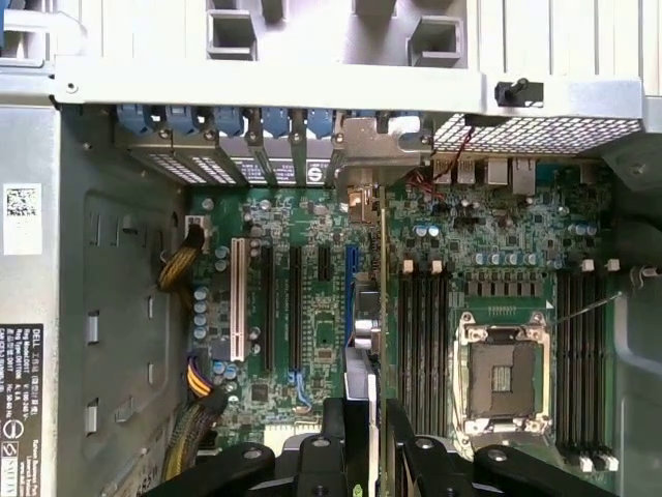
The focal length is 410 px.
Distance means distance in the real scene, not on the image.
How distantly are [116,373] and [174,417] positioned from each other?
100 millimetres

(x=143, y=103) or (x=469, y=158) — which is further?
(x=469, y=158)

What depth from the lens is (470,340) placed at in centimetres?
30.2

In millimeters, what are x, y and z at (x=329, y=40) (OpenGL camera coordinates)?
(-1, 168, -319)

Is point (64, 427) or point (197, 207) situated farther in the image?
point (197, 207)

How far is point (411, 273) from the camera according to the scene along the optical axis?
0.29 meters

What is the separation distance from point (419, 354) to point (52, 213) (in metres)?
0.24

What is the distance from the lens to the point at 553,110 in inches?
6.17

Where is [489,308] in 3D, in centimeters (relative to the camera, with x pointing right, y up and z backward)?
(12.1, -4.1, -30.8)

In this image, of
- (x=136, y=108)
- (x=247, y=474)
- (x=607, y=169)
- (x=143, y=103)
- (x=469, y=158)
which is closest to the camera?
(x=247, y=474)

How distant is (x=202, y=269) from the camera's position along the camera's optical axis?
0.972ft

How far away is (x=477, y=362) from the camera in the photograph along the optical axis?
305 mm

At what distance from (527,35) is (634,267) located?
0.20 metres

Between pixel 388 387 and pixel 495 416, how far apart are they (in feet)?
0.28

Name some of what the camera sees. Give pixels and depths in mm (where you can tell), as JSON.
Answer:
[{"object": "CPU socket", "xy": [504, 378], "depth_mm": 308}, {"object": "gpu", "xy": [382, 312]}]

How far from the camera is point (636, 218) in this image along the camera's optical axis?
0.29 m

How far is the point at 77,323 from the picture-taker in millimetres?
161

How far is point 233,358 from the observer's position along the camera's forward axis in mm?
281
